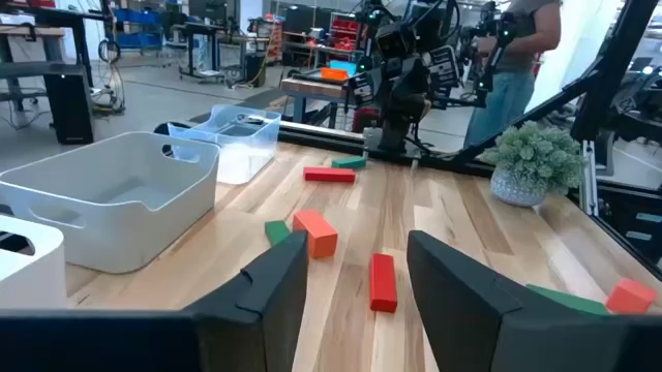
What distance lies between the red bar seen at [383, 268] and the tips of the gripper?
=> Approximately 0.260 metres.
How far does the green block seen at [276, 230] sit from the gripper fingertips?
=> Approximately 0.309 metres.
What distance lies between the white tray seen at [127, 217] and the tips of the gripper?
=> Approximately 0.267 metres.
